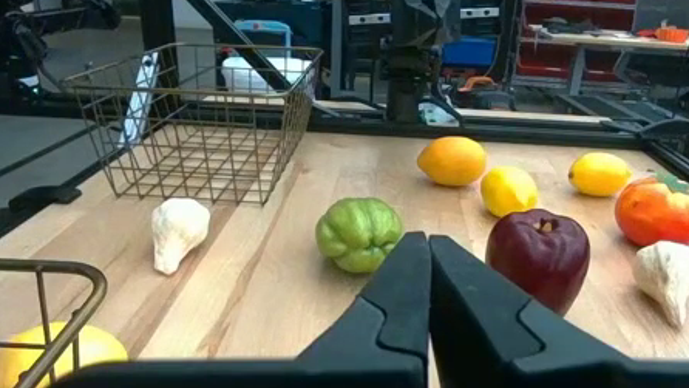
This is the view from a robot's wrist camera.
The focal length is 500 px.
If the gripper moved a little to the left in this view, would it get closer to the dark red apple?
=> no
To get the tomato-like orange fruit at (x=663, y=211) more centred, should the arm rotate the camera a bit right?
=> yes
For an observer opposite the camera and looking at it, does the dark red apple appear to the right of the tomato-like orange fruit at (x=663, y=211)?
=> yes
